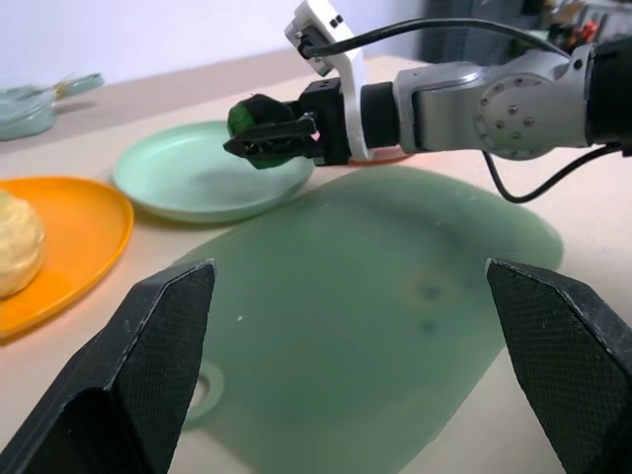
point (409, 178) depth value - 39.9 cm
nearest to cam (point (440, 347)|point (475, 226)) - Point (440, 347)
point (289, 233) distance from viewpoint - 31.8 cm
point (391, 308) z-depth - 25.5 cm
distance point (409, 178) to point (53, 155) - 39.9 cm
